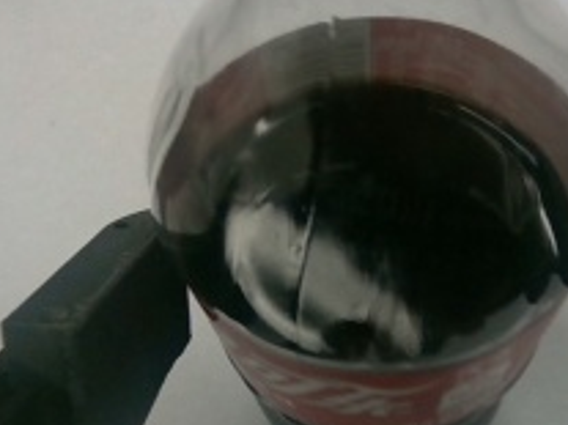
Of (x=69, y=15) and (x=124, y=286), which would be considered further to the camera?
(x=69, y=15)

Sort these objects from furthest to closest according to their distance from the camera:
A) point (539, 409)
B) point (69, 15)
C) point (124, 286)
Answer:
point (69, 15), point (539, 409), point (124, 286)

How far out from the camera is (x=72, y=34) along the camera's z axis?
25.9 cm

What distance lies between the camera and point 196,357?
176 mm

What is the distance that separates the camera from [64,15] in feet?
0.88

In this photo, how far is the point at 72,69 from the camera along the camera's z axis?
24.6cm

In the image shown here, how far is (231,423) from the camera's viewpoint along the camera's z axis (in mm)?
164

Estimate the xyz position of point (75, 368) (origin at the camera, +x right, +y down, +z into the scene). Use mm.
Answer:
(-23, 17, 68)

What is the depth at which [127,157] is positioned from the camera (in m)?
0.22

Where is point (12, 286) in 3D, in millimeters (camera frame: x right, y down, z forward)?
(-84, 23, 196)

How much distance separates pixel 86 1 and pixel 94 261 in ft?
0.73

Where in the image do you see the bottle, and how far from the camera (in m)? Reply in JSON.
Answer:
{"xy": [374, 396], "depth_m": 0.087}

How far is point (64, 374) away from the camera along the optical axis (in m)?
0.07

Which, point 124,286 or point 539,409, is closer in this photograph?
point 124,286

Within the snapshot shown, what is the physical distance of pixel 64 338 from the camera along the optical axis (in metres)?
0.07

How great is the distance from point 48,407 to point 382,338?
41mm

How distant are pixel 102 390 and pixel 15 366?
1.0cm

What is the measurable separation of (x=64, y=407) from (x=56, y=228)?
145 mm
